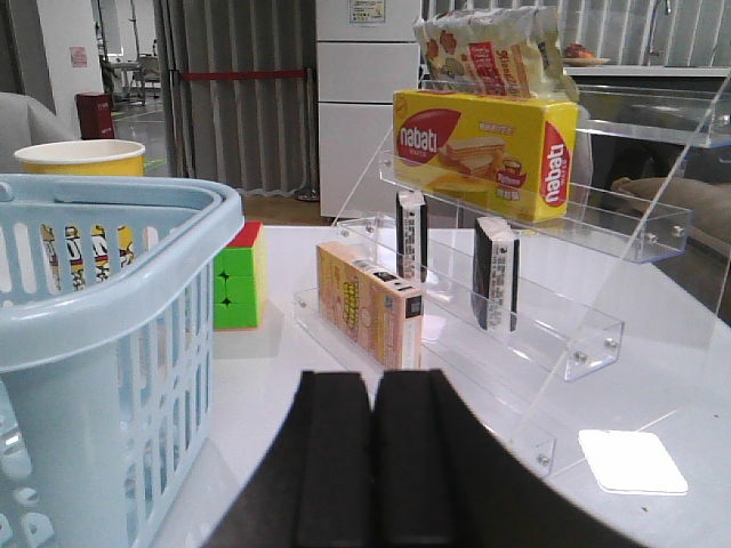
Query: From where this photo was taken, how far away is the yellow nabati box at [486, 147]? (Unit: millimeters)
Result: about 470 mm
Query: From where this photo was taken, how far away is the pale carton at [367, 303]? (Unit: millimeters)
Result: about 503 mm
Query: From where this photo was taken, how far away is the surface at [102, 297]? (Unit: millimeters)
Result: about 214 mm
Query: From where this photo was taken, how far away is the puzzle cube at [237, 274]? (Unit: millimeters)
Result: about 559 mm
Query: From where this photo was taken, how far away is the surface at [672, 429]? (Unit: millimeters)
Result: about 437 mm
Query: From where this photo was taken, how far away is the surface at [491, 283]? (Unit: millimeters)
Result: about 407 mm
